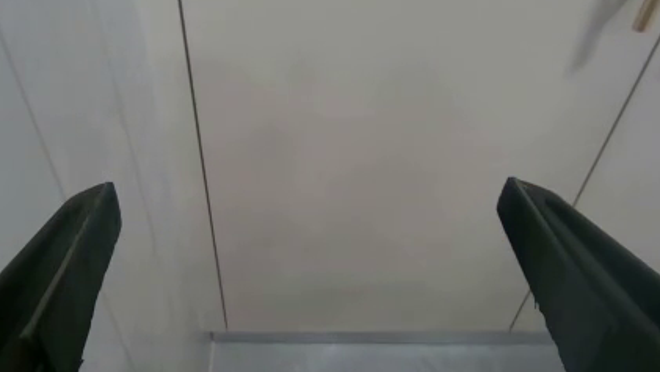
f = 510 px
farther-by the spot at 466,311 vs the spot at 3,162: 52.5 cm
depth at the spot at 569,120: 50.5 cm
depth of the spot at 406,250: 61.2 cm
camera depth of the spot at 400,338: 82.5 cm
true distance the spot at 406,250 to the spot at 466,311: 16.9 cm
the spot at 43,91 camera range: 22.0 cm
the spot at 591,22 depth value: 44.1 cm
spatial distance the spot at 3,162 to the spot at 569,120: 47.3 cm
